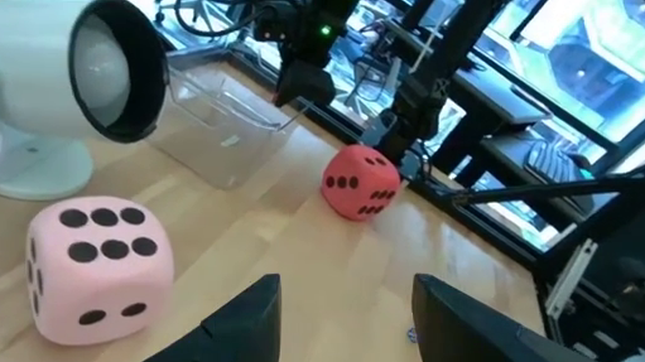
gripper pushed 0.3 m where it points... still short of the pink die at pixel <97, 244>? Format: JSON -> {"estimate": false}
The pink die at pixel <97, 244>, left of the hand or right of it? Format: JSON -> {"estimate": "left"}
